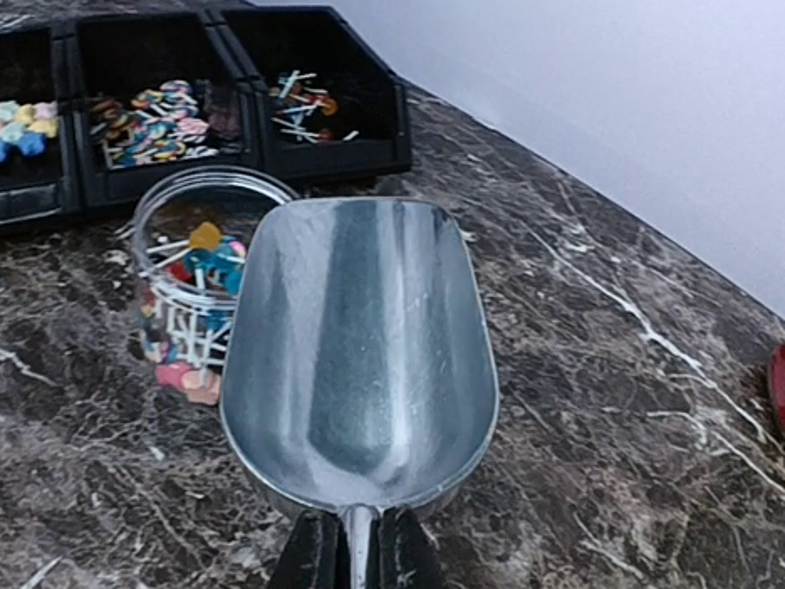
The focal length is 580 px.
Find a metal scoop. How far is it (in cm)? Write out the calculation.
Position in the image: (359, 403)
Edge pixels: (224, 390), (489, 441)
Apparent span = √((489 - 224)² + (441 - 390)²) = 270 px
True span ≈ 5.5 cm
Depth = focal length · true span / apparent span = 580 · 5.5 / 270 = 11.8 cm
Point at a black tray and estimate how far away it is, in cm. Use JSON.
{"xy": [270, 42], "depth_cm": 49.6}
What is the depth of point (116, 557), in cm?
22.4
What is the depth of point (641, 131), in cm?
50.6
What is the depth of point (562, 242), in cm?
46.6
